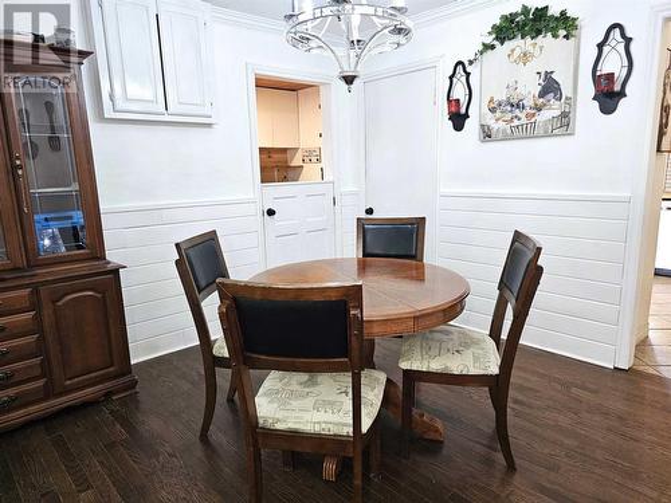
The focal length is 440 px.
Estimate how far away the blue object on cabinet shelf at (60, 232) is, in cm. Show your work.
Opposite edges: (36, 235), (85, 229)
Real size ≈ 27.5 cm
Apparent size = √((85 - 36)² + (235 - 229)²) = 49 px
Distance from the camera = focal length × real size / apparent size = 440 × 27.5 / 49 = 246.9 cm
